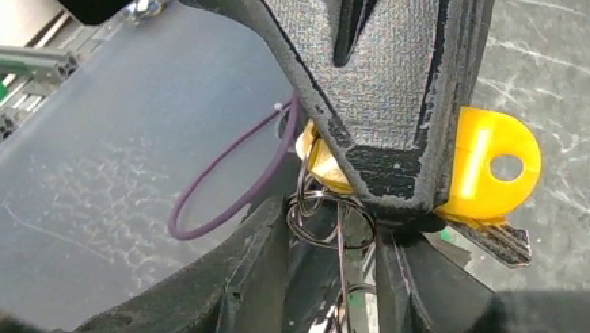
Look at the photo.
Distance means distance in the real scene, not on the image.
How far would I have to move to get from the point at (178, 249) to the point at (132, 165) in a straight line?

Approx. 5.7 inches

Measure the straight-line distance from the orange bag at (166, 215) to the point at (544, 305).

This image doesn't seem to have an orange bag in it.

i need the depth for the point at (143, 282)

Approx. 20.8 inches

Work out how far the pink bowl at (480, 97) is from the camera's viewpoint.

I don't see a pink bowl.

yellow key visible?

Yes

